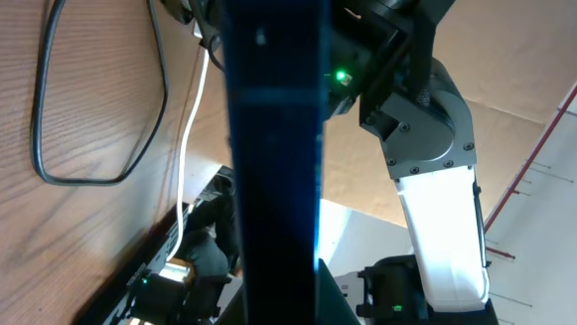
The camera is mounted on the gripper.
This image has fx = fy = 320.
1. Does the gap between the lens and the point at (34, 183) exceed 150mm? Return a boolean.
True
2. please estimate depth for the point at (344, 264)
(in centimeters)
About 364.9cm.
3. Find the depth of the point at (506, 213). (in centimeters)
About 283.0cm.
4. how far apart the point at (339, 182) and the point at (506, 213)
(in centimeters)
About 264.0cm.
